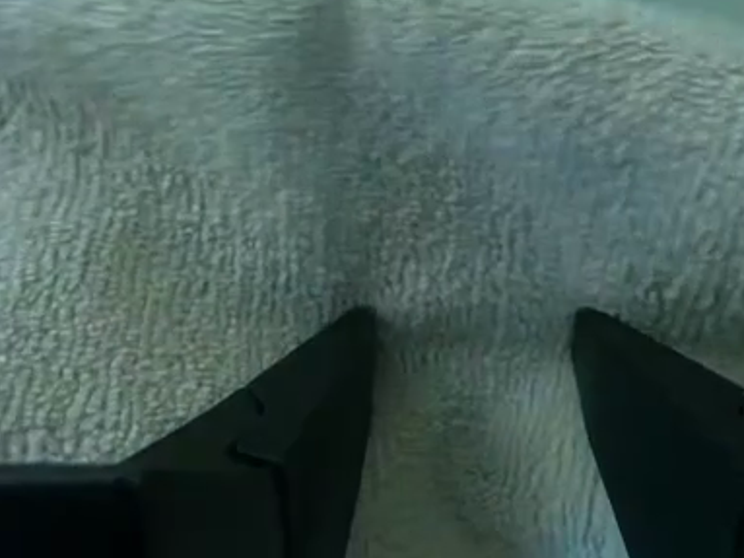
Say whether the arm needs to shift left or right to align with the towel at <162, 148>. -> left
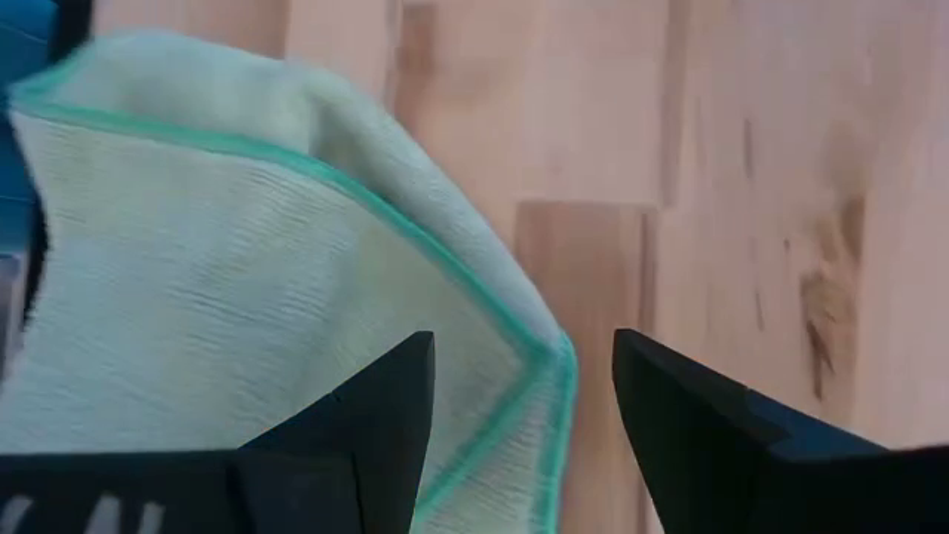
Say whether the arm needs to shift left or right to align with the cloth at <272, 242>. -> left
